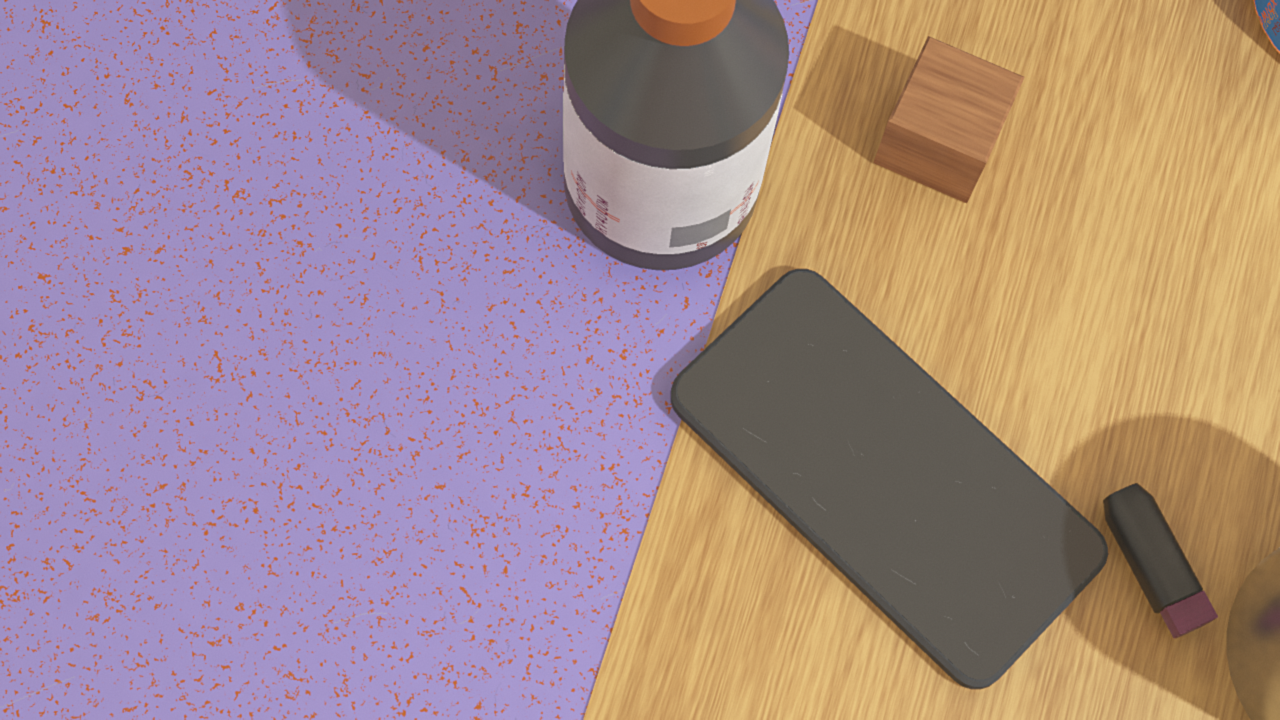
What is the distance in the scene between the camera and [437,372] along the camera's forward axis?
0.660 m

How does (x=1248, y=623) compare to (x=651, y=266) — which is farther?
(x=651, y=266)

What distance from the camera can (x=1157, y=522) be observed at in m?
0.636

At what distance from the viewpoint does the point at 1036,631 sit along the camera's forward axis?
0.630 metres

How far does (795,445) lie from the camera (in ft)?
2.123

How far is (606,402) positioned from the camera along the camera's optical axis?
659 millimetres

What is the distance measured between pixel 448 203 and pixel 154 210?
0.099m

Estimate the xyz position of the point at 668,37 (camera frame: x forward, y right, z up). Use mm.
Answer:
(559, 8, 90)

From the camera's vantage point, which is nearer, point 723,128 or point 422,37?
point 723,128

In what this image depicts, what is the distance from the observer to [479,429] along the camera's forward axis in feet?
2.147

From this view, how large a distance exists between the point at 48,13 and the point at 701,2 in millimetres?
268

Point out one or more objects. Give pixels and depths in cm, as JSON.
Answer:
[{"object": "plug", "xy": [1157, 560], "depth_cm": 63.2}]

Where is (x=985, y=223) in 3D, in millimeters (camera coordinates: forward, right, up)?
(684, 119, 47)

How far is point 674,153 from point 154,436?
199mm

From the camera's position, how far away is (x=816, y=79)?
2.296ft

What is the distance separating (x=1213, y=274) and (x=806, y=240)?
0.459 ft

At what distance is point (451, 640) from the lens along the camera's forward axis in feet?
2.071

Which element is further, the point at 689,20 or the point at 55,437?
the point at 55,437
